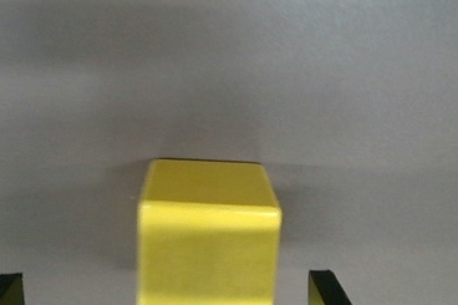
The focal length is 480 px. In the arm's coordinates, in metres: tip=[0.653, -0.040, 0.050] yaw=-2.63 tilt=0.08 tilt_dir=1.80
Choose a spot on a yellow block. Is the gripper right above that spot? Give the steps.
Yellow block: pixel (209, 244)
Spot straight below the gripper: (168, 269)
Offset right in the picture ≈ 0.014 m
Offset up in the picture ≈ 0.009 m
Picture right, in the arm's axes = (cos(yaw), sin(yaw)) = (cos(-2.63), sin(-2.63)) = (-0.872, -0.490)
Picture up, in the arm's axes = (-sin(yaw), cos(yaw)) = (0.490, -0.872)
Move = offset right × picture right + offset up × picture up = 0.014 × (-0.872, -0.490) + 0.009 × (0.490, -0.872) = (-0.008, -0.015) m
New position = tip + move = (0.653, -0.040) + (-0.008, -0.015) = (0.645, -0.055) m
Length of the move = √((-0.008)² + (-0.015)²) = 0.017 m
Lined up (within 0.02 m)? 0.017 < 0.02, so yes
